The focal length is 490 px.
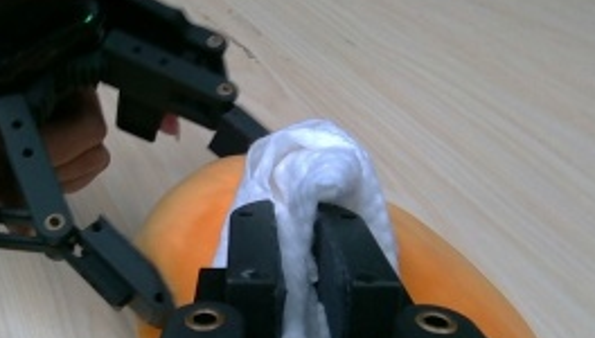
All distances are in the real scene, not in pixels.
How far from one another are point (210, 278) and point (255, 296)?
1.6 cm

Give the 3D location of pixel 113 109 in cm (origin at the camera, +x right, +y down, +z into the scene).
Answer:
(-13.9, -4.5, 36.1)

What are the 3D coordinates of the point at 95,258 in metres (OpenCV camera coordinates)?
(-0.058, 0.025, 0.134)

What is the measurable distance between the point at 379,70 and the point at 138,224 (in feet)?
0.747

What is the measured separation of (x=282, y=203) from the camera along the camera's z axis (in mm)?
97

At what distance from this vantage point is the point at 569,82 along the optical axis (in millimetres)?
398

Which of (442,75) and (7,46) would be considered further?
(442,75)

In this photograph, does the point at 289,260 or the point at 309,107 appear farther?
the point at 309,107

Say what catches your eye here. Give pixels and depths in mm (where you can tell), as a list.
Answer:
- toy (465, 273)
- crumpled white wipe (307, 190): 94 mm

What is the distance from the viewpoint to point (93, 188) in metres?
0.302

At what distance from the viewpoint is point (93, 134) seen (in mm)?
193

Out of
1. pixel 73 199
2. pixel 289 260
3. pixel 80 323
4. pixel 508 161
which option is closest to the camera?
pixel 289 260

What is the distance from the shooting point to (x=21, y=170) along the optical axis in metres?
0.134

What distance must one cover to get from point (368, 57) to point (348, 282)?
0.365 metres

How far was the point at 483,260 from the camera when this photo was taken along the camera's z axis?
274 millimetres

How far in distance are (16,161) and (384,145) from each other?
247 mm

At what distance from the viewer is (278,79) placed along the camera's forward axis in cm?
39.1

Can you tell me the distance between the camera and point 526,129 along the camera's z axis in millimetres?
356
